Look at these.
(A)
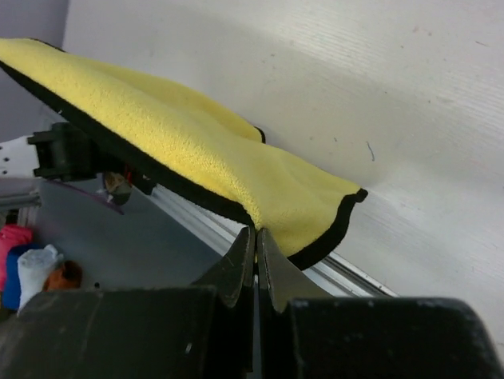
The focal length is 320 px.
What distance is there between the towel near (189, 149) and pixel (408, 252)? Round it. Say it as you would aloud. thirty-one centimetres
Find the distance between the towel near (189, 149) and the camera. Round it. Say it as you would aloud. sixteen centimetres
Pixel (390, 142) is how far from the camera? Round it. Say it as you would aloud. thirty-five centimetres
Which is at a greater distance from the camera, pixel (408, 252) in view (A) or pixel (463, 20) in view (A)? pixel (408, 252) in view (A)
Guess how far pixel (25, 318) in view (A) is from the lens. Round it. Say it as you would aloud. three centimetres
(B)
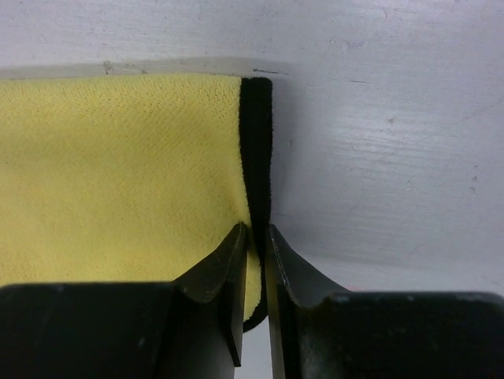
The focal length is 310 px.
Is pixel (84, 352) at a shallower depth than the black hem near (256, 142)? yes
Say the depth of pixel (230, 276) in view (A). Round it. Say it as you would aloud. eight centimetres
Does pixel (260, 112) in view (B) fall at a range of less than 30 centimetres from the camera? yes
